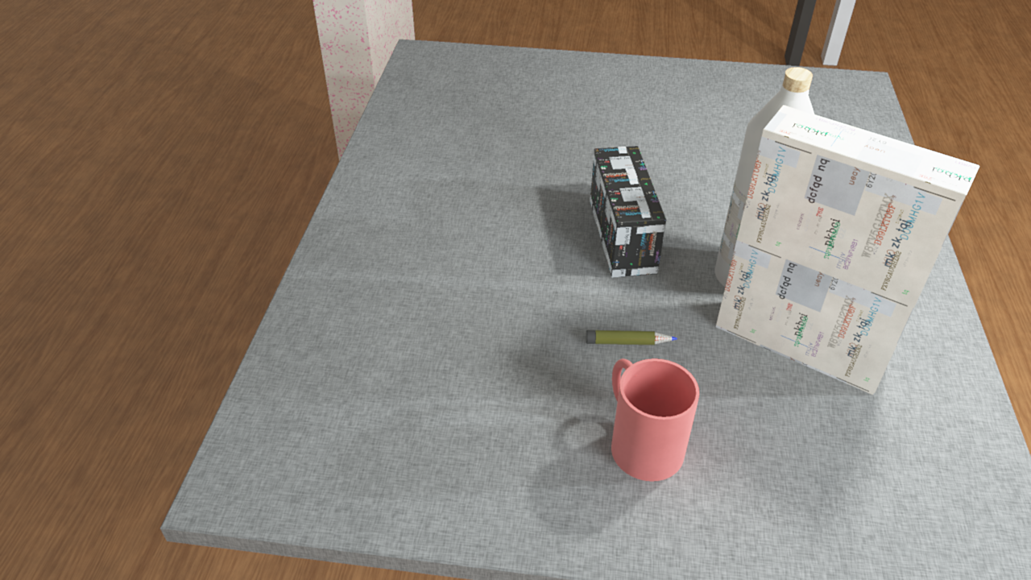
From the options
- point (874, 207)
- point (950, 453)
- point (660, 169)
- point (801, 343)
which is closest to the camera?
point (874, 207)

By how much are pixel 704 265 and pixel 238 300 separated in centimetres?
140.1

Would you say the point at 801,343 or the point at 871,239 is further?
the point at 801,343

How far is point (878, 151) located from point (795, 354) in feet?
0.96

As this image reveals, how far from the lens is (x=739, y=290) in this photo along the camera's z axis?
1.05 metres

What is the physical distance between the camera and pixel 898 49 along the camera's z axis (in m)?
3.21

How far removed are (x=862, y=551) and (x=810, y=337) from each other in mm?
263

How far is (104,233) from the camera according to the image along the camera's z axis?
2.39 meters

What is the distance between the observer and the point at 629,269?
1.18m

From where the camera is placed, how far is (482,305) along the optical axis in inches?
44.92

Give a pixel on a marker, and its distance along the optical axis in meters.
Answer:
[626, 337], 1.078 meters

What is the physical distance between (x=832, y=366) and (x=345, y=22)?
55.16 inches

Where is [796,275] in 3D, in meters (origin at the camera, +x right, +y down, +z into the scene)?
(0.328, -0.016, 0.993)

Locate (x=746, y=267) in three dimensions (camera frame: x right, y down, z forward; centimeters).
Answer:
(27.9, -2.8, 102.7)

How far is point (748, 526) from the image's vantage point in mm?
901

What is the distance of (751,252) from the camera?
101.0 centimetres

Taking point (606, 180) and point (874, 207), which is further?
point (606, 180)

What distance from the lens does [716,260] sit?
3.971ft
